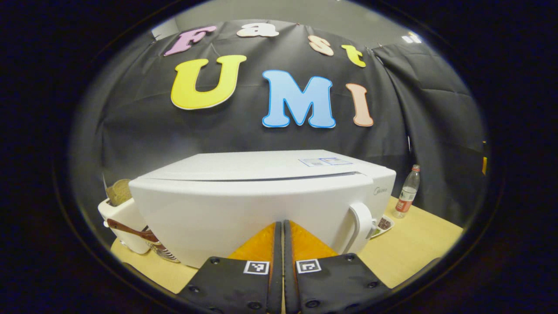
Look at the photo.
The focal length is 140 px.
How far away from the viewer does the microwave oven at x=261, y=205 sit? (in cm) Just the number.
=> 13.4
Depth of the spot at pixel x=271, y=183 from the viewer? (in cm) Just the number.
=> 14.6
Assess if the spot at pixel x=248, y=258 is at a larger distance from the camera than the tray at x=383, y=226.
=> no
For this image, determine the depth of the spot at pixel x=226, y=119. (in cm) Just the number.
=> 50.9
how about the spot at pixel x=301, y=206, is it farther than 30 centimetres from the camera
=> no
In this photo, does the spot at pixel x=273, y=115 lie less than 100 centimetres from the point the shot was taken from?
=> yes
